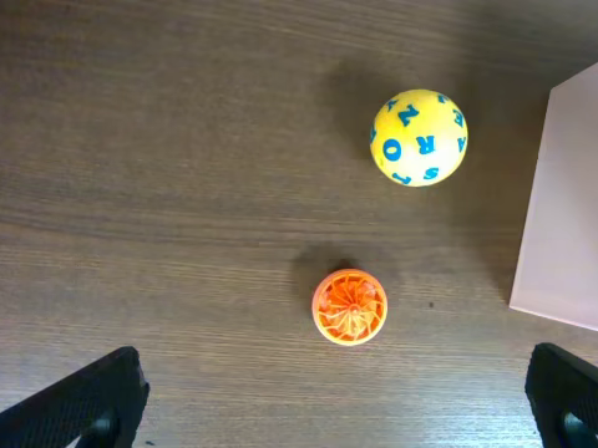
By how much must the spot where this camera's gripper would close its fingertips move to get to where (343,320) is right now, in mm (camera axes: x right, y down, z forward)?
(22, 31, 178)

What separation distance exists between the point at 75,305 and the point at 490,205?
1.028 ft

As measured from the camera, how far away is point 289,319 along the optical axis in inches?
11.70

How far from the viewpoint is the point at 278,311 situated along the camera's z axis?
29.7 cm

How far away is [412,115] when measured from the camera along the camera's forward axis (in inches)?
9.75

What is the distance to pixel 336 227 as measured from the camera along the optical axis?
303 mm

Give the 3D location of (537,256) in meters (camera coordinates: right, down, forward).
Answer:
(0.182, 0.025, 0.291)

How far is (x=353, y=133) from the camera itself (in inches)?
12.13

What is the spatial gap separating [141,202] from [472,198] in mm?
249

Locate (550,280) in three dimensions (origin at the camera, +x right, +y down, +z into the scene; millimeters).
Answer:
(180, 41, 273)

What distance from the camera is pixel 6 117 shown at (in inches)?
11.73

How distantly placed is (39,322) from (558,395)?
0.31 metres

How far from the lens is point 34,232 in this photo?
29.3 cm

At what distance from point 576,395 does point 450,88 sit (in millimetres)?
289

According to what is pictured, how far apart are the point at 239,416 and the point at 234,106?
0.22 meters

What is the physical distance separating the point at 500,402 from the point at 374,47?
0.30 m

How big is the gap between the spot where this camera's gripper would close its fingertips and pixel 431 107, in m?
0.20

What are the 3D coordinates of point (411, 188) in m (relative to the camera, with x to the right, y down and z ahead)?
(0.088, -0.028, 0.308)

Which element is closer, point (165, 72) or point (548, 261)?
point (548, 261)

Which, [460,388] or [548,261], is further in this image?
[460,388]

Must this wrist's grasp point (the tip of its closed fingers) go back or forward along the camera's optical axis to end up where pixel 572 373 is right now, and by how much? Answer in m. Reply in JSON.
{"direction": "back", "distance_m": 0.021}

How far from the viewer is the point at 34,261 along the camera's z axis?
0.958 feet

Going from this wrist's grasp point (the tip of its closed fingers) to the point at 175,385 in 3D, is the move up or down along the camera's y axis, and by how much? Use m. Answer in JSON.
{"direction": "down", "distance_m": 0.079}

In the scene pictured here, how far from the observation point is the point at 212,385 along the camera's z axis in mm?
292
